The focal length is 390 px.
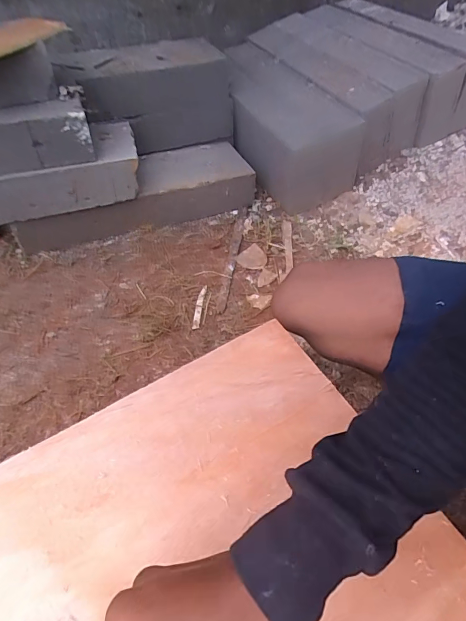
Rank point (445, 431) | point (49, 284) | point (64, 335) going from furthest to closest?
point (49, 284) → point (64, 335) → point (445, 431)

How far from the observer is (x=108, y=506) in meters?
0.37

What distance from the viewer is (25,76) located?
70.7 cm

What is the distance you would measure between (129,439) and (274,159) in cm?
97.4

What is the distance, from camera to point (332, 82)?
3.054 feet

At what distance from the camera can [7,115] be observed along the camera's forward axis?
70.7 centimetres

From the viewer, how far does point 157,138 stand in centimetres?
105.0

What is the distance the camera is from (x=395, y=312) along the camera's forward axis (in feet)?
1.49

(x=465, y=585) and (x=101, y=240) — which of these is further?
(x=101, y=240)

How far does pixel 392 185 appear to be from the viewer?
1.00 metres

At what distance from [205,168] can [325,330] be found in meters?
0.71

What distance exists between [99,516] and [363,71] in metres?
1.05

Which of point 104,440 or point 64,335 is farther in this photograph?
point 64,335

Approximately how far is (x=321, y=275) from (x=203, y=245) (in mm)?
480

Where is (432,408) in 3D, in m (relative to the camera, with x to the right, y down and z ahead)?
(0.117, 0.058, 0.228)

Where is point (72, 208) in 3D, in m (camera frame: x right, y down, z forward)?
(-0.350, -0.224, 0.845)

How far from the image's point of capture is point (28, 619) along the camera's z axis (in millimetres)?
320

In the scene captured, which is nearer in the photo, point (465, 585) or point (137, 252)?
point (465, 585)

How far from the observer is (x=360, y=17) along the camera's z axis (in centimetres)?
111.2

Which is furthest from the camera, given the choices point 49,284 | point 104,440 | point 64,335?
point 49,284

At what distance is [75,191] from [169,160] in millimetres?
297

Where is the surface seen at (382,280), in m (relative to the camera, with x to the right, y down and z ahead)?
(0.181, -0.037, 0.468)

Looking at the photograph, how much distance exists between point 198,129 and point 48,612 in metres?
1.04
